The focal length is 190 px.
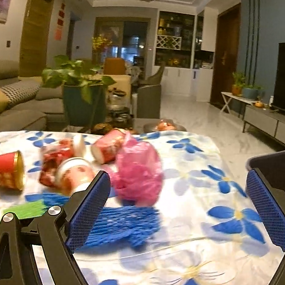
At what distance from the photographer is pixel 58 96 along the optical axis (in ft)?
6.373

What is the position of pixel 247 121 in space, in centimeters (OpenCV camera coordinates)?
(134.2, -25.3, 213.2)

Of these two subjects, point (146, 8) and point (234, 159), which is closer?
point (234, 159)

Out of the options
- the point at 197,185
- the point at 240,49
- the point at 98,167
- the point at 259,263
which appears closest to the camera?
the point at 259,263

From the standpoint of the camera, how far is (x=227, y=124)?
8.436 ft

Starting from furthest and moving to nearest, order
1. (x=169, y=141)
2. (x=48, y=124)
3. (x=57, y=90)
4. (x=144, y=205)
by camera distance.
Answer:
1. (x=57, y=90)
2. (x=48, y=124)
3. (x=169, y=141)
4. (x=144, y=205)

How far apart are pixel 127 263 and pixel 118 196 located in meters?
0.132

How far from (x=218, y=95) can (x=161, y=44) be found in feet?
6.869

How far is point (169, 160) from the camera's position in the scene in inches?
15.61

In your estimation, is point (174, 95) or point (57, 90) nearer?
point (57, 90)

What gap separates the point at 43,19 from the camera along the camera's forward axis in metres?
2.514

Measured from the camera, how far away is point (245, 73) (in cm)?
266.0

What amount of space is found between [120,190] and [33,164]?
0.798 ft

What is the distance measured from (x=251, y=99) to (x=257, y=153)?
1.034 metres

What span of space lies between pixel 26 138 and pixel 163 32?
489.0 centimetres

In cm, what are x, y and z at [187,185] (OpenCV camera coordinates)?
(7.8, 7.7, 31.8)

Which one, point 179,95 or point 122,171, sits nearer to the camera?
point 122,171

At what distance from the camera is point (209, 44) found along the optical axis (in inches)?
152.28

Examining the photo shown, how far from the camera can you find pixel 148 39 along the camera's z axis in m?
4.414

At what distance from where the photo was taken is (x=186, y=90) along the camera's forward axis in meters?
4.812

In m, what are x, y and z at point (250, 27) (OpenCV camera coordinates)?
(1.749, -1.946, 2.324)

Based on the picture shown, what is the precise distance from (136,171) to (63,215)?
0.217m

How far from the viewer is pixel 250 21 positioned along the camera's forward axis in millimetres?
2279
